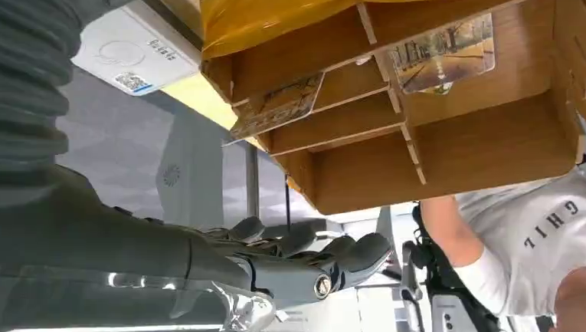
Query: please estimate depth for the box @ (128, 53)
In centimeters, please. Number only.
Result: 23.1
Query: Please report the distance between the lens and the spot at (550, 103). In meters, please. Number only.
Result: 0.229
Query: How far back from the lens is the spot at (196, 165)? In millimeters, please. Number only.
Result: 1285
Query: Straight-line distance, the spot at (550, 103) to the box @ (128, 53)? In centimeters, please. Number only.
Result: 29.6
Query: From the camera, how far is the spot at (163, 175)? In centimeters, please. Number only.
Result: 133.3
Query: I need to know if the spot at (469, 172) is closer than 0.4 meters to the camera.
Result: yes
